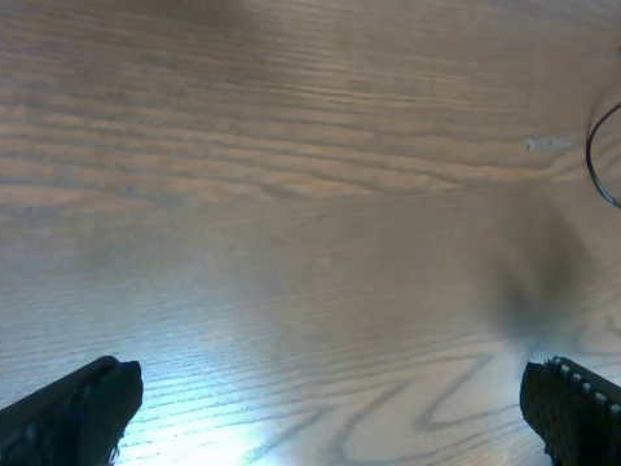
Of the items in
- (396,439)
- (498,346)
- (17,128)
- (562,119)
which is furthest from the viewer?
(562,119)

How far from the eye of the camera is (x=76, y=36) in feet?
0.933

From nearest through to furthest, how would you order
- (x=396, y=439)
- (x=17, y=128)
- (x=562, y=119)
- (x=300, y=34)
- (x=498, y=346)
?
(x=17, y=128)
(x=300, y=34)
(x=396, y=439)
(x=498, y=346)
(x=562, y=119)

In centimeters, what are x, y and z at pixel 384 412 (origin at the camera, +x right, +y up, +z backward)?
(6.9, -16.5, -38.3)

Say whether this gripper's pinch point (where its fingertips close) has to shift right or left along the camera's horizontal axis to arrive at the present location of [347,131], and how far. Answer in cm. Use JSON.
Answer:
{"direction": "right", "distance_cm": 2.8}

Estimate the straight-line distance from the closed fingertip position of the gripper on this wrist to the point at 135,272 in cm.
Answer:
24.0

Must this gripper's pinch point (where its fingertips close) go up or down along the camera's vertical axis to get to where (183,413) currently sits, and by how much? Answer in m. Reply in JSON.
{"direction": "down", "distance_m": 0.099}

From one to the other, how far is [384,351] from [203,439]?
0.168 metres

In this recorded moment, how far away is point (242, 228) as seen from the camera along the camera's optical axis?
0.330m

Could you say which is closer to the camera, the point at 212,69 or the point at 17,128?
the point at 17,128

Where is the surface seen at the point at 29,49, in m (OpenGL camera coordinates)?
(-0.177, 0.116, -0.274)

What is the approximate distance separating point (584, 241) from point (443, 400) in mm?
275

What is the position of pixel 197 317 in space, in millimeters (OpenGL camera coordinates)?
(-83, -63, -317)

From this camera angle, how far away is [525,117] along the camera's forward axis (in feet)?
1.496

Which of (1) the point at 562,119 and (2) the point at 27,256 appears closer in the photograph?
(2) the point at 27,256

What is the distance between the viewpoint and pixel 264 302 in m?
0.337

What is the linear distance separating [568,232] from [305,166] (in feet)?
1.143

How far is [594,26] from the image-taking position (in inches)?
19.93

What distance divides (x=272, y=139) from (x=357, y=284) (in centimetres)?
14.4

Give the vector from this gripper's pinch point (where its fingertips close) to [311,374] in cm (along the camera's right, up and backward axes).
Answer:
(-0.4, -8.5, -25.8)

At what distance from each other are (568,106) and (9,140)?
551mm

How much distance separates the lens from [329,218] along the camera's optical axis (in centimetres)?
35.9

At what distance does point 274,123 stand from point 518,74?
295mm

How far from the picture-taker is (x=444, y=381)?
0.412 metres

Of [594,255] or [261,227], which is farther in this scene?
[594,255]

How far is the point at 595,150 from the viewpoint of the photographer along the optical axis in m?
0.508

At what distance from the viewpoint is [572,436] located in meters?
0.078
